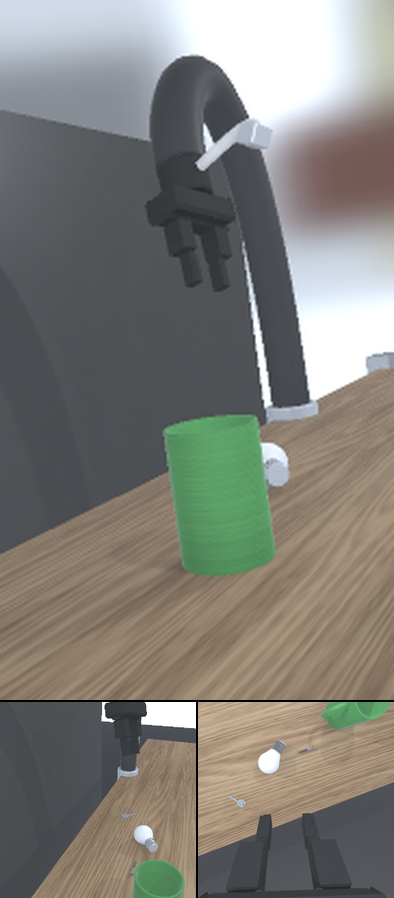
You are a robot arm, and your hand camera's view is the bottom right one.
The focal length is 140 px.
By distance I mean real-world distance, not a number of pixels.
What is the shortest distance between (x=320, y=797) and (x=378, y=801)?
2.578 ft

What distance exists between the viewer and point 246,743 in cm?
33.5

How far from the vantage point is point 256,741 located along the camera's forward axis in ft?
1.112

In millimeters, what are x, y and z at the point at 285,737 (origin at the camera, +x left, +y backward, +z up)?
(27, -355, 154)

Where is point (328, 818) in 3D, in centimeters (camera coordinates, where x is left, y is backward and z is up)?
(-22.1, -100.3, -12.7)

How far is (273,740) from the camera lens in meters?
0.349

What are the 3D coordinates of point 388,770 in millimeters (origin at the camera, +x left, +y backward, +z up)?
(-286, -464, 93)

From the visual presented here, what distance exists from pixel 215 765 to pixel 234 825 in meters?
0.163

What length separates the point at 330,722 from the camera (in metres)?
0.362

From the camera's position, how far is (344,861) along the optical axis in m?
0.642

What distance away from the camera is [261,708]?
32.3 cm

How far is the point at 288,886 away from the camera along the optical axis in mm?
595

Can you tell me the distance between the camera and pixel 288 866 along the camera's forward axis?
27.30 inches

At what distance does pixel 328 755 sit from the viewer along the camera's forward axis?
398 millimetres
